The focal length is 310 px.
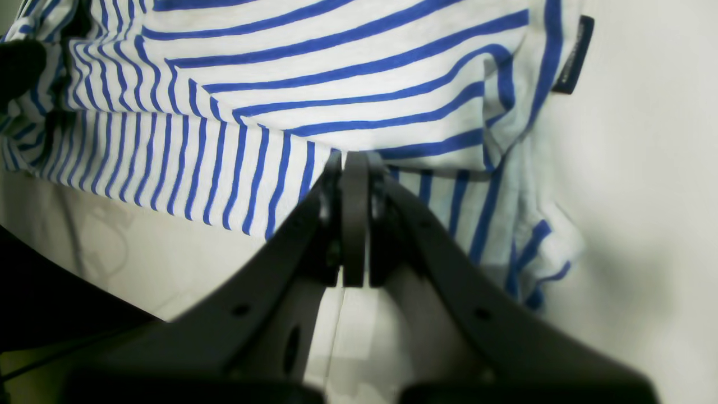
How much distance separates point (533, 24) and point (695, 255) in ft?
0.403

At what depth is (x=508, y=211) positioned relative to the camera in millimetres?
144

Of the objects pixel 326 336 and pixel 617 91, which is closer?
pixel 617 91

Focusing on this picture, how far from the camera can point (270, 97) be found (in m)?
0.185

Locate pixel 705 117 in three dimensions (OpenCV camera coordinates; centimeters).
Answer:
(14.3, -3.5, 12.4)

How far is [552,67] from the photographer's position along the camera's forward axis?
0.135 meters

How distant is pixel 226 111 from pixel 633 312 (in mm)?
241

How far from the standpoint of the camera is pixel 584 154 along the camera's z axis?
0.140 m

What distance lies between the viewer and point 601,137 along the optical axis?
138 millimetres

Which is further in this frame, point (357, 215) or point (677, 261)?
point (677, 261)

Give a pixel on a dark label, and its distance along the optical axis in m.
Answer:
[572,56], 0.136 m

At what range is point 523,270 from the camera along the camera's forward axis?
14.5 centimetres

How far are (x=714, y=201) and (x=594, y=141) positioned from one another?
5.3 centimetres

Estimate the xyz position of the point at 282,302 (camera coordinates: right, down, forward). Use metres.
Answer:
(-0.016, 0.020, 0.063)

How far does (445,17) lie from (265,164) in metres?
0.136

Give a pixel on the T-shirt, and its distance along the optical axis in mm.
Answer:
(336, 67), 170 mm

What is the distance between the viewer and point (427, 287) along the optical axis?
69 mm

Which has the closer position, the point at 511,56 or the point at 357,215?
the point at 357,215

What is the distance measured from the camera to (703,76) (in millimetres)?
123
